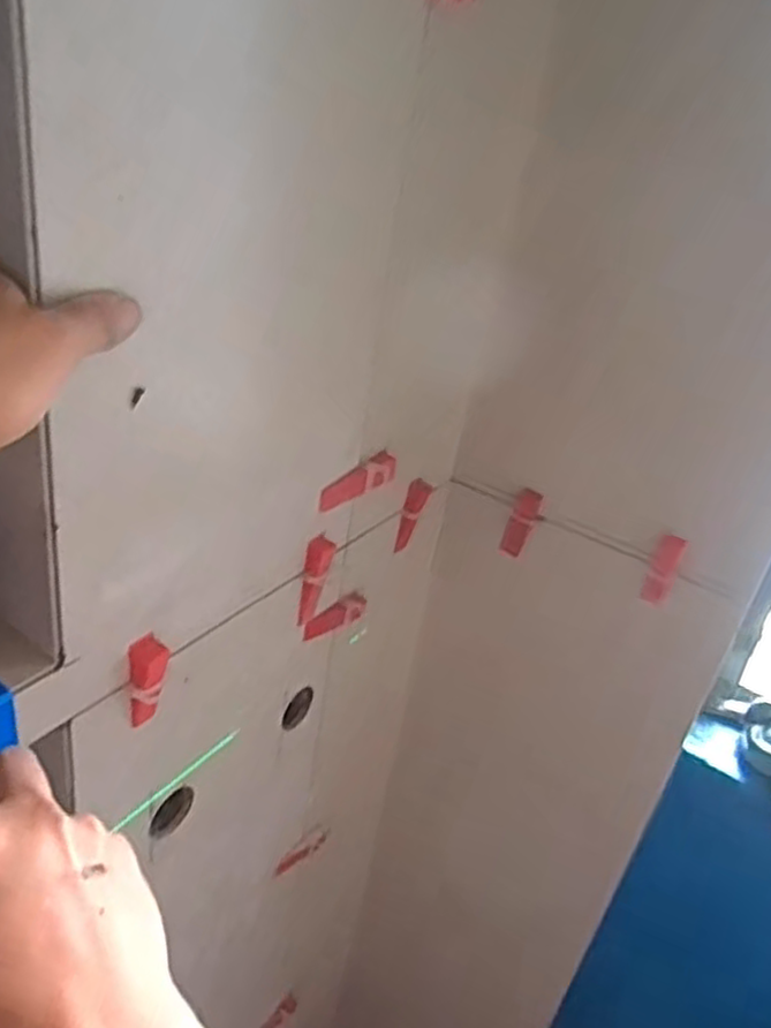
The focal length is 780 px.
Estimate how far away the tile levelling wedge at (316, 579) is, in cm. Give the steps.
Edges: (327, 537), (297, 623)
True size ≈ 7.3 cm
Apparent size = sqrt((327 - 297)^2 + (623 - 537)^2) = 91 px
Distance = focal length * true size / apparent size = 780 * 7.3 / 91 = 62.6 cm
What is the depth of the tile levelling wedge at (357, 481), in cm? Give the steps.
Edges: (318, 505), (396, 459)
True size ≈ 7.1 cm
Apparent size = sqrt((396 - 318)^2 + (505 - 459)^2) = 91 px
Distance = focal length * true size / apparent size = 780 * 7.1 / 91 = 60.9 cm
